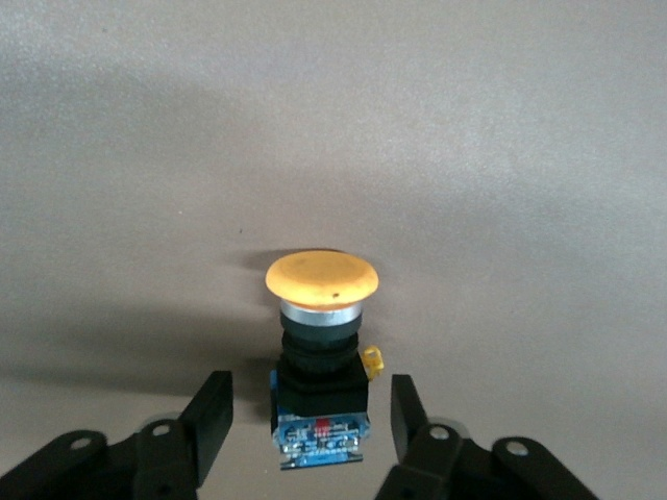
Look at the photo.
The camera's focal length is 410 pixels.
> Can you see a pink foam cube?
No
